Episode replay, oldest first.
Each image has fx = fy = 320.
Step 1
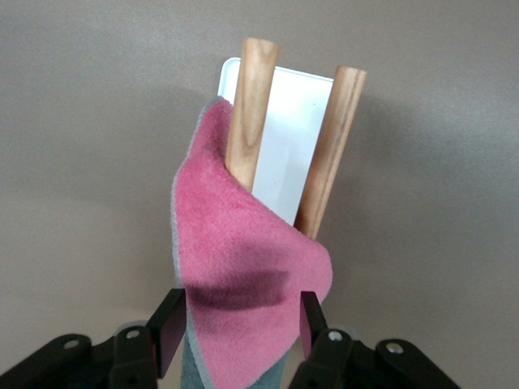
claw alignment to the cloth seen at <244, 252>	right: 0.2 centimetres, then up: 3.9 centimetres
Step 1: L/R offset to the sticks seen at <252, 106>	right: 0.6 centimetres
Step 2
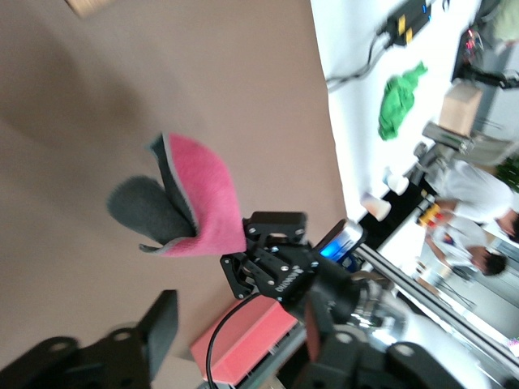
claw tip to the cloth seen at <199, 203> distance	16.8 centimetres
